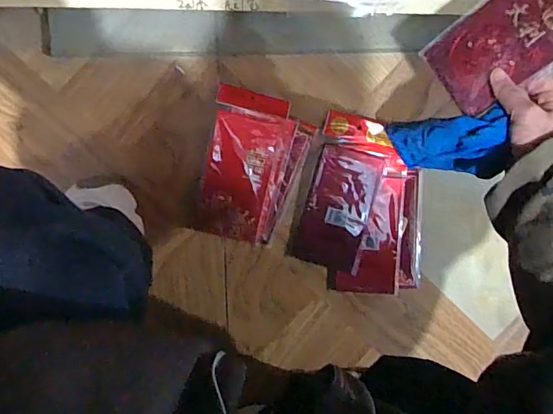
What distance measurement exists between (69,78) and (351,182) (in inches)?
15.69

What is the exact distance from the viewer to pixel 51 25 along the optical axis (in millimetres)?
637

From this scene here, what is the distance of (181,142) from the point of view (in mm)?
661

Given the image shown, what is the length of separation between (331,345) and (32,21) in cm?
59.3

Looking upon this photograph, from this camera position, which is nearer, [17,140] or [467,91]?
[467,91]

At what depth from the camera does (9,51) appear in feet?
2.091

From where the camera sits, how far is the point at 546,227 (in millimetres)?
386

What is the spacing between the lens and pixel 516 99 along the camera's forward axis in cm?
44.0

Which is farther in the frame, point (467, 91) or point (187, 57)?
point (187, 57)

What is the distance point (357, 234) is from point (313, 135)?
0.492ft

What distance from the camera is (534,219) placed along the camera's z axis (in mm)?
395

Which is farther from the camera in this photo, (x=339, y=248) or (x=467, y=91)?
(x=339, y=248)

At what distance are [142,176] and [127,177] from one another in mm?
20

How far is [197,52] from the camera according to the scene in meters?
0.650

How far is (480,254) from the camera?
2.214 ft

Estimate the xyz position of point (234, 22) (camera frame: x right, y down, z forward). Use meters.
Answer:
(-0.056, -0.248, 0.648)

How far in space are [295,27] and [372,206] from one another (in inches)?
10.43

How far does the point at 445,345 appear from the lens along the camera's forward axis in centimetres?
69.5

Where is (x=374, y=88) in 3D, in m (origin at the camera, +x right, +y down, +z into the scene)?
(0.138, -0.166, 0.664)

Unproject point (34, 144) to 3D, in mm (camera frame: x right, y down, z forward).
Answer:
(-319, -83, 653)

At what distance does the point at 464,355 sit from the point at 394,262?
0.186 meters
